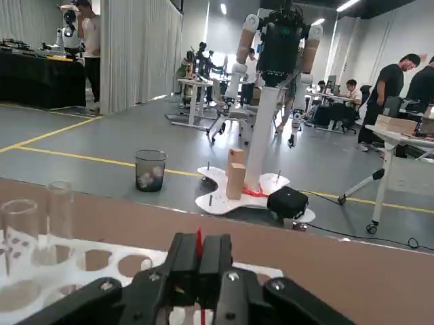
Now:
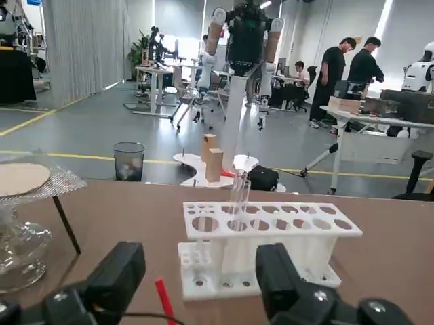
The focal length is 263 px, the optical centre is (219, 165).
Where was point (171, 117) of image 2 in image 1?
[208, 130]
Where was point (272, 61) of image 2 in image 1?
[308, 72]
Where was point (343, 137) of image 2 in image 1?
[391, 163]
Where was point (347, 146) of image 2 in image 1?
[395, 173]
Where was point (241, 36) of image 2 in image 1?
[273, 43]
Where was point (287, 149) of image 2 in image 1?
[327, 172]
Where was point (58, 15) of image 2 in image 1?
[113, 30]
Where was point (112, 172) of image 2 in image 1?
[133, 180]
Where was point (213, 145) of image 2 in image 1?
[239, 161]
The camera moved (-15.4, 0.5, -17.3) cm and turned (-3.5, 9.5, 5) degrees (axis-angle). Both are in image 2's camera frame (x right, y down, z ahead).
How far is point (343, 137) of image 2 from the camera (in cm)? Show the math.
Match in image 1: (391, 163)
Lens distortion: small
With the camera's turn undone = (391, 163) rotated by (3.5, -9.5, -5) degrees = (334, 136)
Shift in x = 334 - 343 = -9 px, too small to triangulate
Estimated depth ≈ 225.8 cm
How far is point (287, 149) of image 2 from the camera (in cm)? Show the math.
Match in image 1: (327, 172)
Lens distortion: small
With the camera's turn undone = (327, 172) rotated by (3.5, -9.5, -5) degrees = (279, 149)
Shift in x = 279 - 287 = -8 px, too small to triangulate
Estimated depth ≈ 357.0 cm
